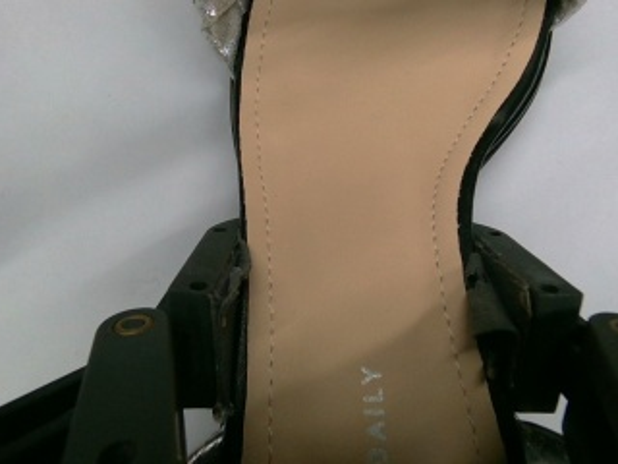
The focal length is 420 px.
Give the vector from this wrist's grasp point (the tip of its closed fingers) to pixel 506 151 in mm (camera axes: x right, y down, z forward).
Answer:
(48, -32, 11)

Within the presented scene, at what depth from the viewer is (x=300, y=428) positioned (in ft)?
0.242

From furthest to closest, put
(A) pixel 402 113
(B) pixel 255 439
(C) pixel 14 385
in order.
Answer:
1. (C) pixel 14 385
2. (A) pixel 402 113
3. (B) pixel 255 439

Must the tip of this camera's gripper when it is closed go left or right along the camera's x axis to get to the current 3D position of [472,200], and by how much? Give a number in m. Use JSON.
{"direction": "right", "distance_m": 0.023}

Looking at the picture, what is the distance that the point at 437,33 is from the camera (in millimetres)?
97

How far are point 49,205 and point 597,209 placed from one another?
16.0 centimetres

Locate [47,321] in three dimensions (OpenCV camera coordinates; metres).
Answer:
(-0.072, 0.025, 0.116)

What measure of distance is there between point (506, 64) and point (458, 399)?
73 millimetres

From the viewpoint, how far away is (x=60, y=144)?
12.3 cm

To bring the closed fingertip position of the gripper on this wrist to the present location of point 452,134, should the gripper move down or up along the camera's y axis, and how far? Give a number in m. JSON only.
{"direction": "up", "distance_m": 0.029}

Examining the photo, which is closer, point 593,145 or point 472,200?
point 472,200

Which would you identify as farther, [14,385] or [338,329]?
[14,385]

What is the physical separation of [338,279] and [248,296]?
0.019 metres

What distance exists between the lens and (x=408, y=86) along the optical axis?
3.76 inches

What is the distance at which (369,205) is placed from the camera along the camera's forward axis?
8.9cm

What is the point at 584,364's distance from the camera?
6.5 centimetres

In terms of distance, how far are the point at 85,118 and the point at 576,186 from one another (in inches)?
5.79

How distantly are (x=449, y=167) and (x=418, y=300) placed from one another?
30 mm

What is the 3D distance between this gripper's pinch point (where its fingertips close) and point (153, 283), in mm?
56

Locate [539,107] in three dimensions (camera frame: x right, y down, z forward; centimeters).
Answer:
(7.1, -3.8, 12.7)

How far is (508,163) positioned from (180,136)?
3.85 inches

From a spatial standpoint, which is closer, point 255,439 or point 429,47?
point 255,439

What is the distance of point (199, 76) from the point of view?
126 mm

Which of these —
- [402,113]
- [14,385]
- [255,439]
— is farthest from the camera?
[14,385]

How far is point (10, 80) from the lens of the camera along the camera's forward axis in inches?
4.92

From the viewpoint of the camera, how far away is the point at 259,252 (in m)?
0.088

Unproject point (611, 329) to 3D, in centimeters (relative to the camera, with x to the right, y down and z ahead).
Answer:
(4.8, 1.5, 6.5)
